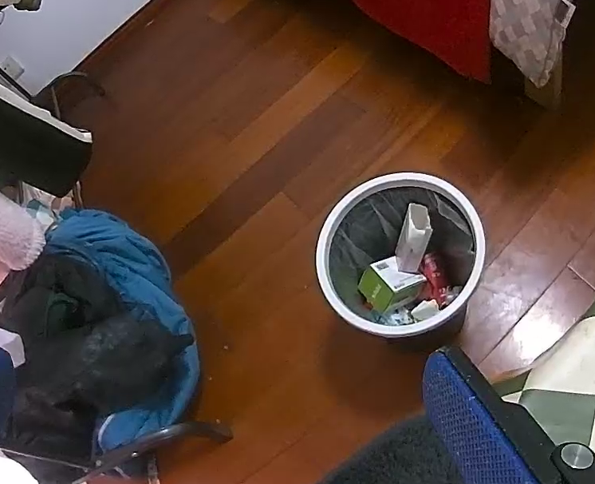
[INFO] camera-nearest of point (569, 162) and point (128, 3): point (569, 162)
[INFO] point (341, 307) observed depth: 697 mm
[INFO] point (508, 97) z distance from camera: 1058 mm
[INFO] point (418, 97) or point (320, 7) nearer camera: point (418, 97)
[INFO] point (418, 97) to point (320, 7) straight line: 527 mm
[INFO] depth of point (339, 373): 934 mm
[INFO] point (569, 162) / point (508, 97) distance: 226 mm
